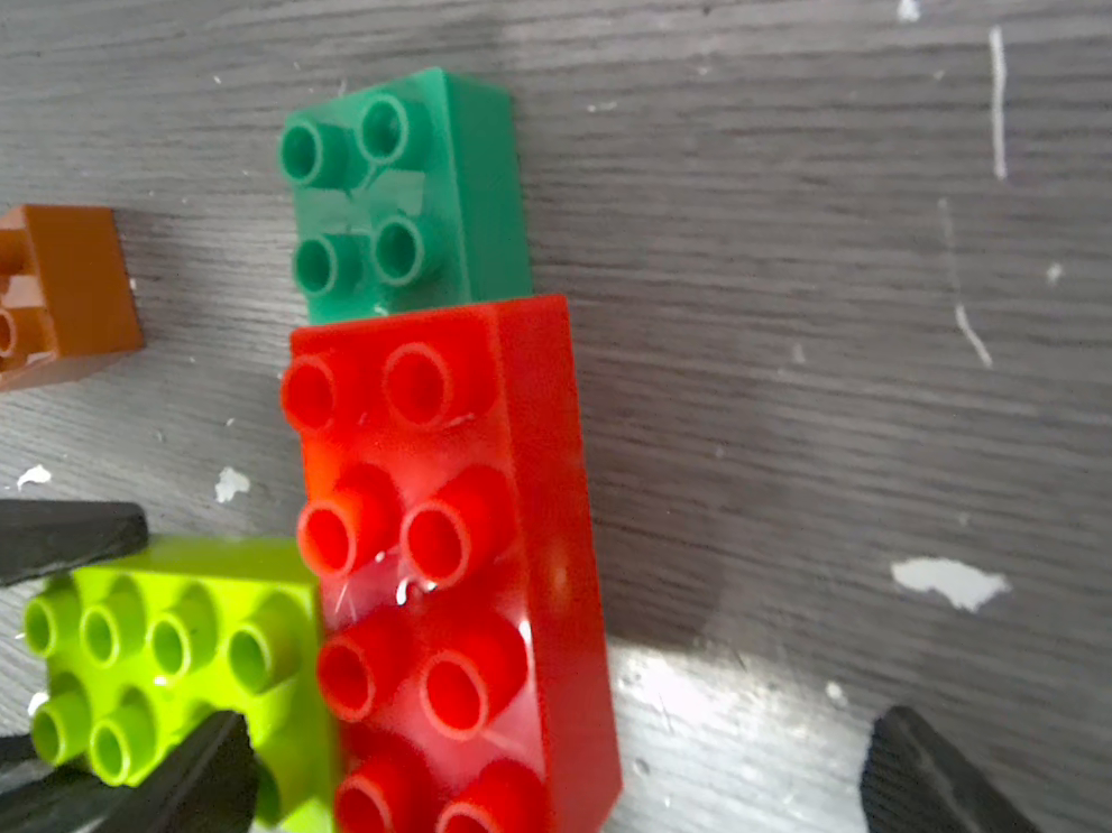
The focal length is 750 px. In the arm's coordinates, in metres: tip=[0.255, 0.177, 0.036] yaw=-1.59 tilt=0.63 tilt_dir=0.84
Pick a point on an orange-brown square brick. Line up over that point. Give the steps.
Orange-brown square brick: pixel (37, 298)
Where the gripper would land: (585, 734)
Offset right in the image: about -0.132 m
Offset up in the image: about 0.047 m
Image right, in the arm's axes = (cos(yaw), sin(yaw)) = (cos(-1.59), sin(-1.59)) = (-0.019, -1.000)
Image up, in the arm's axes = (-sin(yaw), cos(yaw)) = (1.000, -0.019)
Move = offset right * image right + offset up * image up = -0.132 * (-0.019, -1.000) + 0.047 * (1.000, -0.019) = (0.050, 0.131) m
Goal = tip + move = (0.255, 0.177) + (0.050, 0.131) = (0.305, 0.308) m
Length of the move = sqrt(0.050^2 + 0.131^2) = 0.140 m
Already lined up (within 0.02 m)? 0.140 >= 0.02, so no
